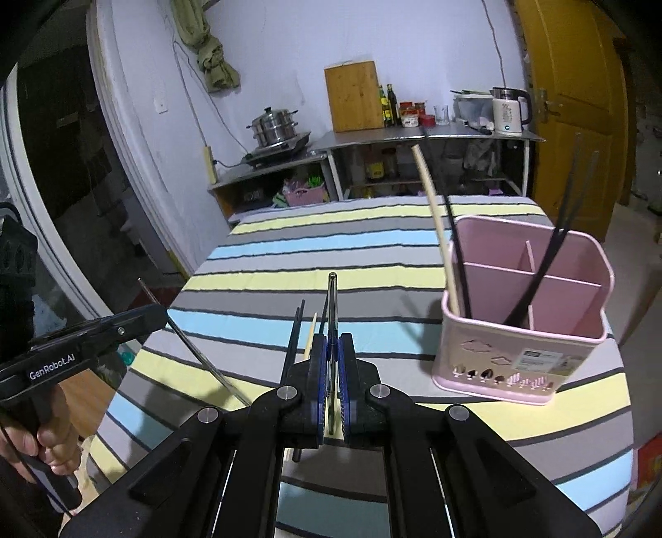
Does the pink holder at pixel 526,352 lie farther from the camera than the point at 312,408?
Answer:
yes
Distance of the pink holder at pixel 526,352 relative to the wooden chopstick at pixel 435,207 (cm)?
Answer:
13.0
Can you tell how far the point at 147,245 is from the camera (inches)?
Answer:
70.3
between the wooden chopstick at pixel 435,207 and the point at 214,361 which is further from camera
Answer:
point at 214,361
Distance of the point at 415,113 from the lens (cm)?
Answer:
117.6
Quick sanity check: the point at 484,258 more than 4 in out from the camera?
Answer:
yes
